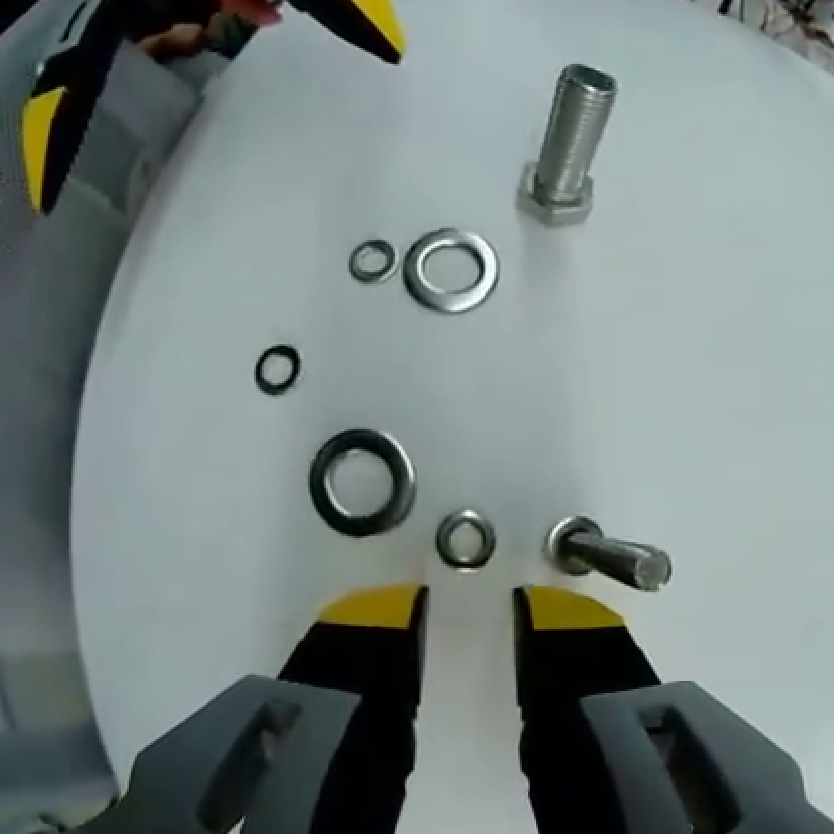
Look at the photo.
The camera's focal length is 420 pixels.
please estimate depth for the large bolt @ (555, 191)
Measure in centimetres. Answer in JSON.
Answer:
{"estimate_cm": 14.5}
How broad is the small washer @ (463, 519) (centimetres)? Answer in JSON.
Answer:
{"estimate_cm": 1.9}
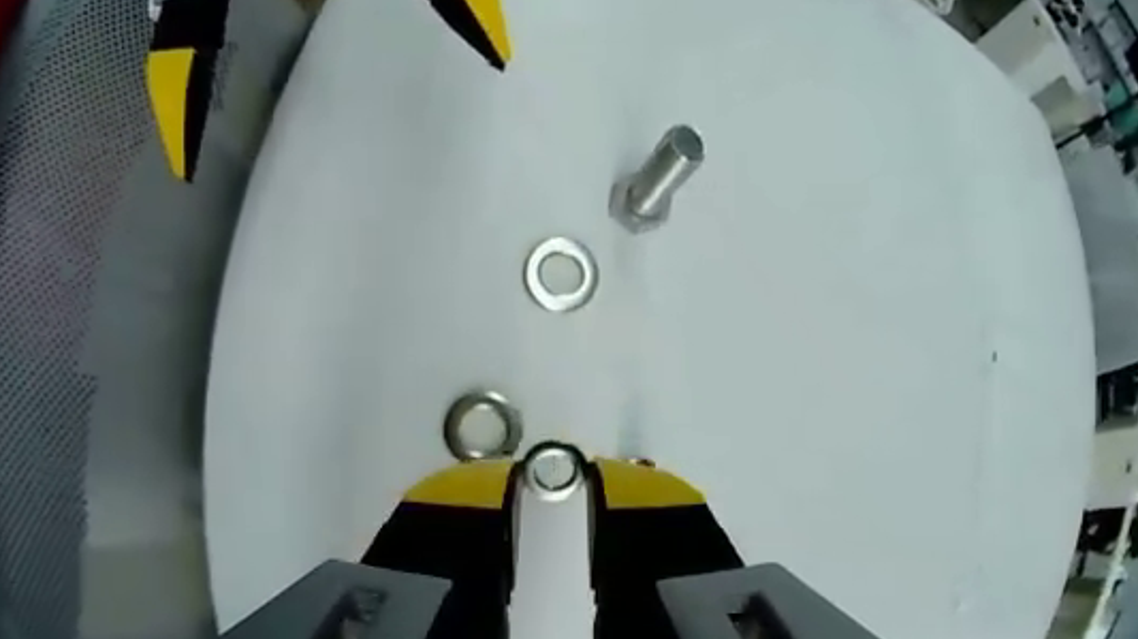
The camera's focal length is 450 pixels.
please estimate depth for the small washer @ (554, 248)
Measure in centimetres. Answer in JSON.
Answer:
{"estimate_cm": 22.0}
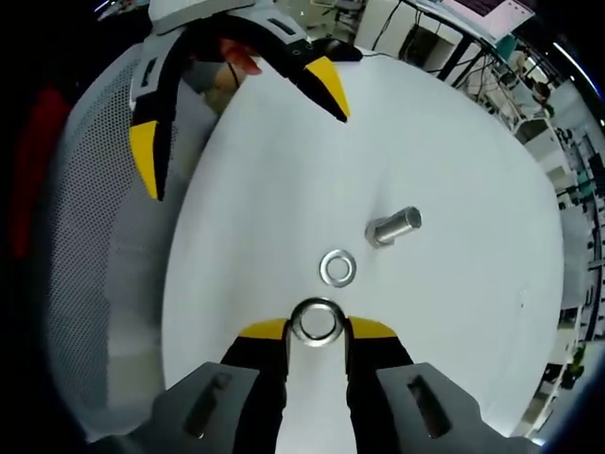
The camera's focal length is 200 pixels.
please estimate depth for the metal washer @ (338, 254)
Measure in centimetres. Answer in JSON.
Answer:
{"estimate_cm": 19.0}
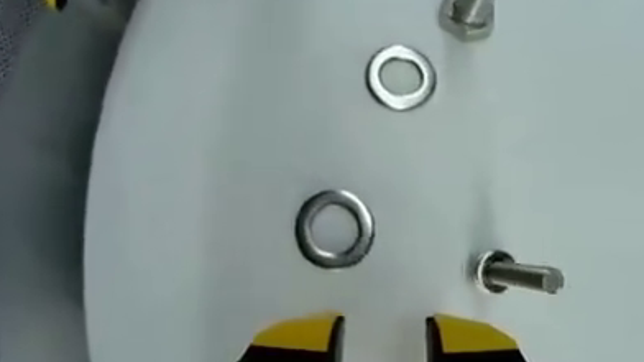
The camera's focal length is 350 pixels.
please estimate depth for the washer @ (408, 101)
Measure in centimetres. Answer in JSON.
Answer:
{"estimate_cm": 16.7}
